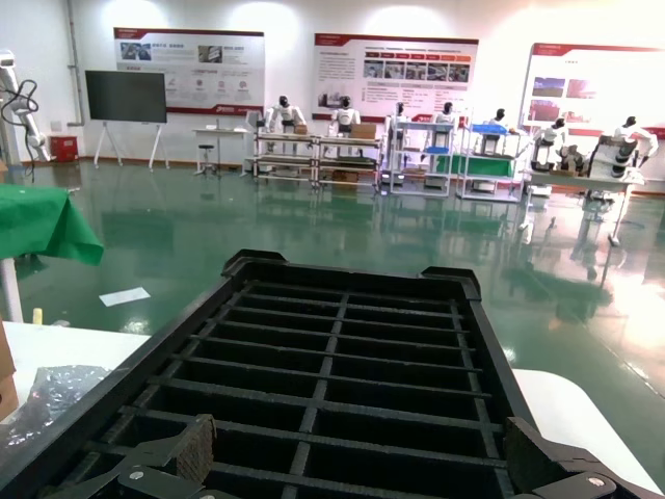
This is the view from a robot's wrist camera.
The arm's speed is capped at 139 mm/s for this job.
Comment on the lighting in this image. The room is brightly lit, with glare on the glossy floor and washed-out patches on the far wall.
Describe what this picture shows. A black slatted crate sits on a white table in front of a gripper, in a large room with a shiny green floor, where several robots stand at workbenches along the far wall beneath posters.
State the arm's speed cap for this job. 139 mm/s
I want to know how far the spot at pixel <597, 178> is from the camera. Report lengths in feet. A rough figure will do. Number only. 14
